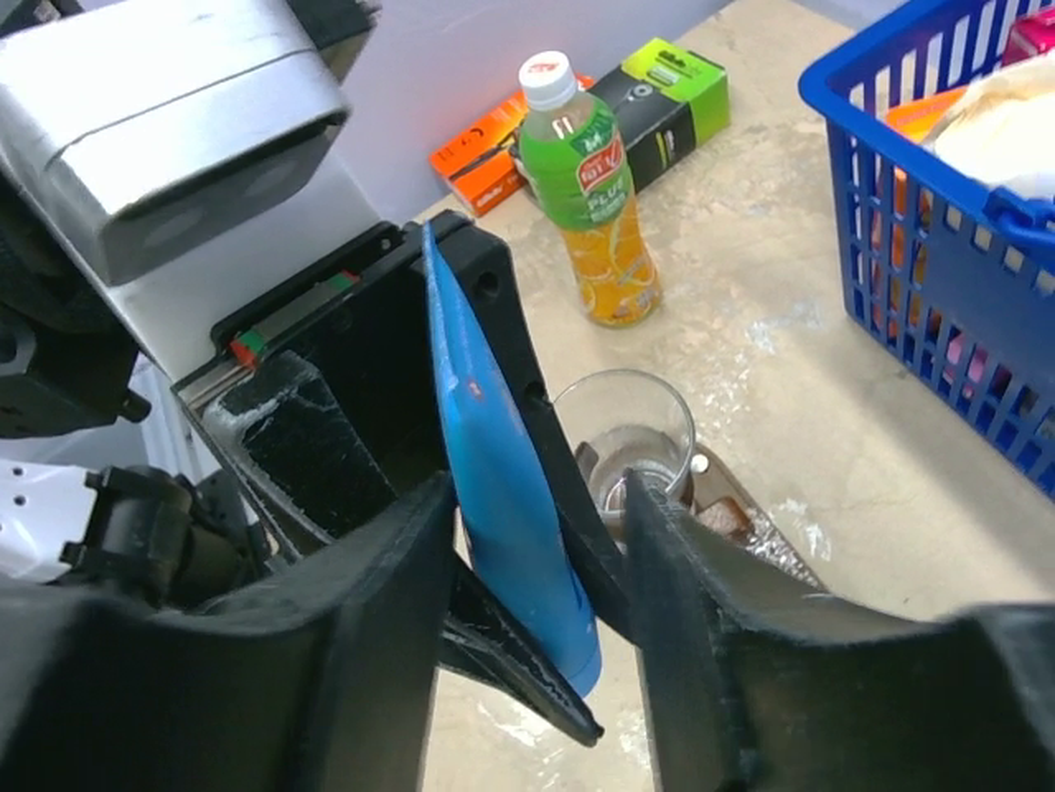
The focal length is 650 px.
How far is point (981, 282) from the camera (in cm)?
30.2
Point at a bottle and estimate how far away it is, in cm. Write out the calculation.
Position in the image: (572, 155)
Edges: (539, 202), (630, 176)
Apparent size = √((630 - 539)² + (202 - 176)²) = 95 px
Physical size ≈ 6.0 cm
Distance from the camera = focal length × physical size / apparent size = 650 × 6.0 / 95 = 41.1 cm
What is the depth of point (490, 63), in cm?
64.8
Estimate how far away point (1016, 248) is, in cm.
24.8
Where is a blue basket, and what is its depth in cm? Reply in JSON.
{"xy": [950, 284], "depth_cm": 32.6}
